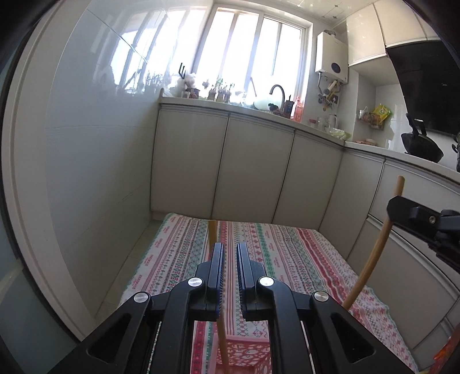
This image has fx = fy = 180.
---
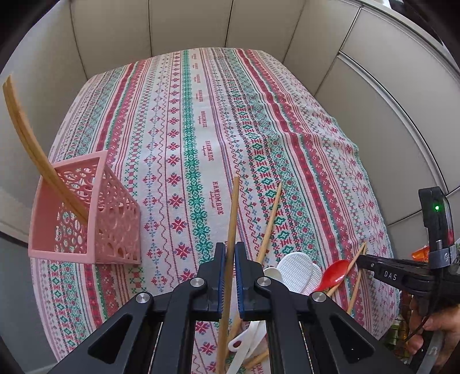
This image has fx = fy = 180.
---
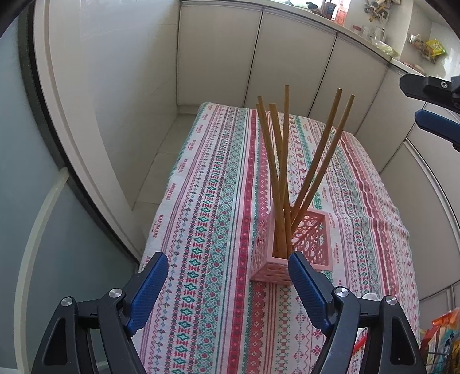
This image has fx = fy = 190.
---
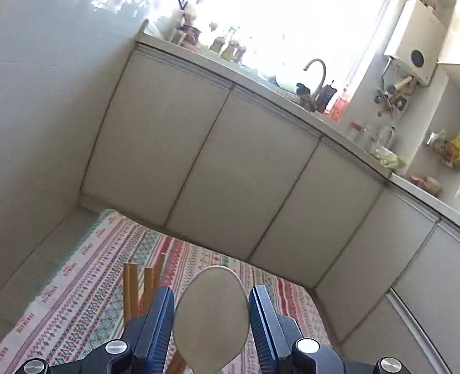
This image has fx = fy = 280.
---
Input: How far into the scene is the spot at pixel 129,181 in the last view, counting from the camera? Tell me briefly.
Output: Maybe 109 centimeters.
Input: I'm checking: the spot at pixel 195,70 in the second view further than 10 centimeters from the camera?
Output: yes
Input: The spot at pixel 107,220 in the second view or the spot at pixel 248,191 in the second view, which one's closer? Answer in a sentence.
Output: The spot at pixel 107,220 in the second view is closer.
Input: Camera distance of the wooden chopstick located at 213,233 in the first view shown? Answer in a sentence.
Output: The depth is 14 centimeters.
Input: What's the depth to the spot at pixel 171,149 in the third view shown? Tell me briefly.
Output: Maybe 90 centimeters.
